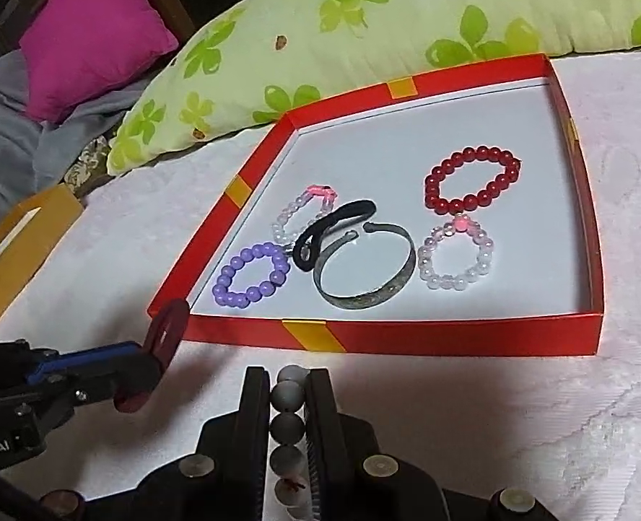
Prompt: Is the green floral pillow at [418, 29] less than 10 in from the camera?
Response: No.

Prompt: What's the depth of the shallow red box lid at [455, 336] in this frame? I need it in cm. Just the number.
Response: 18.5

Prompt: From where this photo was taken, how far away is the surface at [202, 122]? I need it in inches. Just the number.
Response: 21.7

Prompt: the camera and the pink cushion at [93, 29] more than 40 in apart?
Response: No.

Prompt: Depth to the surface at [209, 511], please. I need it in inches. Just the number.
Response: 2.8

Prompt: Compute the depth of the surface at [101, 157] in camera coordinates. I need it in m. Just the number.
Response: 0.682

